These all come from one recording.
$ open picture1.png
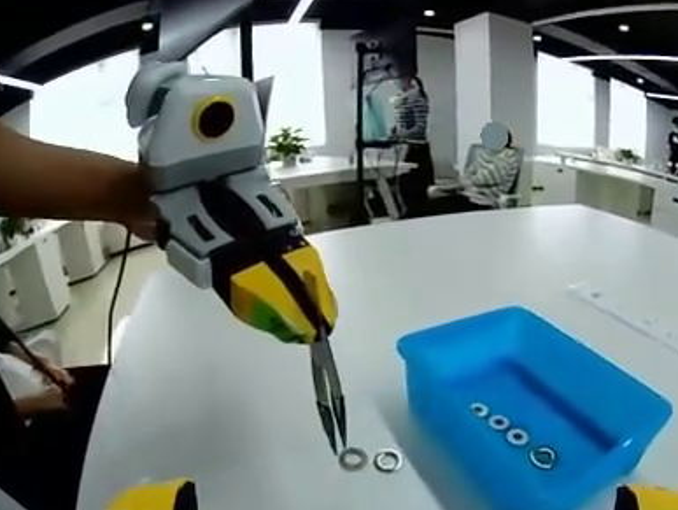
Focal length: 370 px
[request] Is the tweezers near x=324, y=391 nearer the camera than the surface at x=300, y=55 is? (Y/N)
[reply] Y
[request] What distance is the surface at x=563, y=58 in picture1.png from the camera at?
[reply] ~4117 mm
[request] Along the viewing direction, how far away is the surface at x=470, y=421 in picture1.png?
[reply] ~179 mm
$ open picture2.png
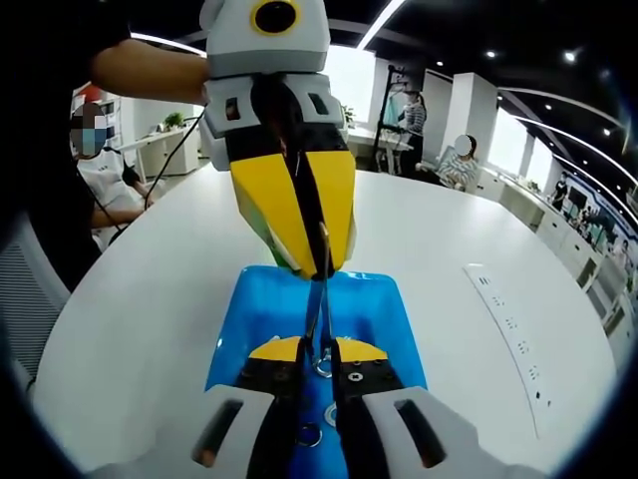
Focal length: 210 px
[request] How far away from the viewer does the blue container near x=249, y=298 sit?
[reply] ~157 mm
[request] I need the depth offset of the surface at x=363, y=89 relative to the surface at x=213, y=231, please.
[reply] ~2939 mm
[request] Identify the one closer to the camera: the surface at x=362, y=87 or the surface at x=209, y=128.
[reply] the surface at x=209, y=128
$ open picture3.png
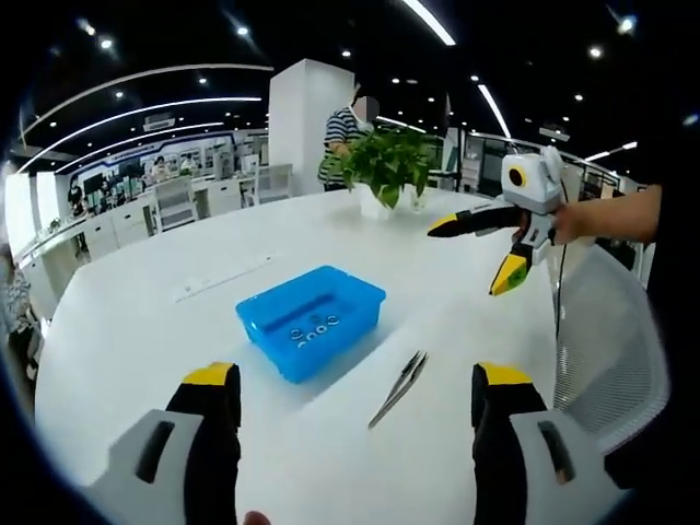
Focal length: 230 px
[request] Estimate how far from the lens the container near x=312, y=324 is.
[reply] ~318 mm
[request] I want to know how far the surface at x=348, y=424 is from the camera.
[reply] ~185 mm
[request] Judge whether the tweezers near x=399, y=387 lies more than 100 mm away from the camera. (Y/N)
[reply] Y
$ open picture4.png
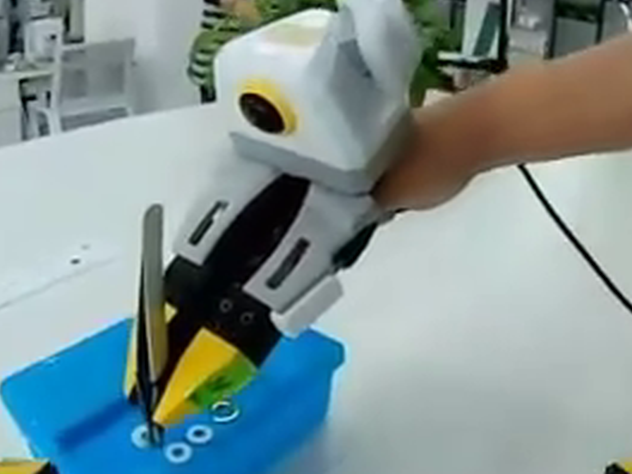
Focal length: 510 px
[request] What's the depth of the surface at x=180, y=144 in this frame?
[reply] ~906 mm
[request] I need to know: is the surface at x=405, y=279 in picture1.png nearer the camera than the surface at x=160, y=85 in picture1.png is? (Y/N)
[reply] N
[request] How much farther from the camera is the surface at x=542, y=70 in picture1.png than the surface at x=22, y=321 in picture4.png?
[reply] 3665 mm
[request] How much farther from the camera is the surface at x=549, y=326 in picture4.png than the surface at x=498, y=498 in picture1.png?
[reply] 251 mm
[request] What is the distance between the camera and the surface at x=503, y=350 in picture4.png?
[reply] ~377 mm
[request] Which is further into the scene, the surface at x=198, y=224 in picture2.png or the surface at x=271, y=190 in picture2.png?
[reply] the surface at x=198, y=224 in picture2.png
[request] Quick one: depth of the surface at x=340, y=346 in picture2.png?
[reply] ~96 mm
